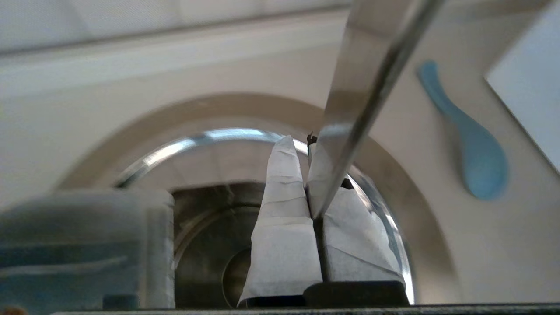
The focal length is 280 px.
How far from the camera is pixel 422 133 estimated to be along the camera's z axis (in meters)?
0.265

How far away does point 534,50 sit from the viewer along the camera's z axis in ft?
0.786

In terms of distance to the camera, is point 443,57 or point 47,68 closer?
point 47,68

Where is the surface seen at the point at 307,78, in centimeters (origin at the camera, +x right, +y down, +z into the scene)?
(2.4, -7.6, 26.7)

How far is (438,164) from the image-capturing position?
254 millimetres

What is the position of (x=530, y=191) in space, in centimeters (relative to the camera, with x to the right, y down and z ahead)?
(22.3, 3.0, 25.0)

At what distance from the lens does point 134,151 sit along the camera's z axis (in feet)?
0.707

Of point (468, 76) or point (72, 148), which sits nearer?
point (72, 148)

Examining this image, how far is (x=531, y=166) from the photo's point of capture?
10.27 inches

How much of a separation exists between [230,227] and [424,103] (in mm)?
220

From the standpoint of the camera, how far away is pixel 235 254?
20.2 centimetres

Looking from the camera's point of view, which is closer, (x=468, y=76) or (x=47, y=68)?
(x=47, y=68)

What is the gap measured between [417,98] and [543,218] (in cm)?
14.9

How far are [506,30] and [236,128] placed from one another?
1.132 ft

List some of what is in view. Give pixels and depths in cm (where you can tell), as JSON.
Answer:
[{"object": "blue spoon", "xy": [472, 148], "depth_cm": 24.7}, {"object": "black knob", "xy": [312, 139]}]

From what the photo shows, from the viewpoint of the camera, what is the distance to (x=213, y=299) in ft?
0.619

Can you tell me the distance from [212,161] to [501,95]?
0.293m

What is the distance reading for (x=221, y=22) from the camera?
257 millimetres
